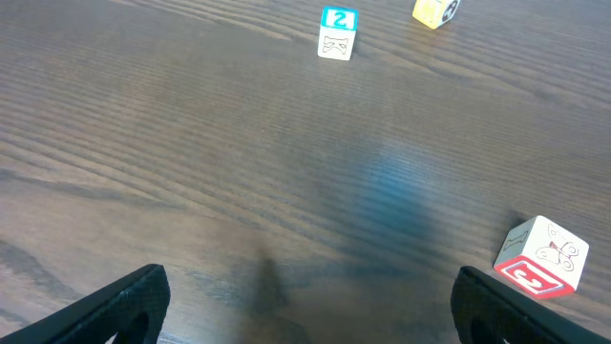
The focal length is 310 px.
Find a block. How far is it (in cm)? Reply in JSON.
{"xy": [340, 18], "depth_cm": 25.6}
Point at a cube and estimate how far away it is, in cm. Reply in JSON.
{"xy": [437, 14], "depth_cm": 29.7}
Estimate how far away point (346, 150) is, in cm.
22.7
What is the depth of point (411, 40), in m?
0.30
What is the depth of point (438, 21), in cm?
30.1
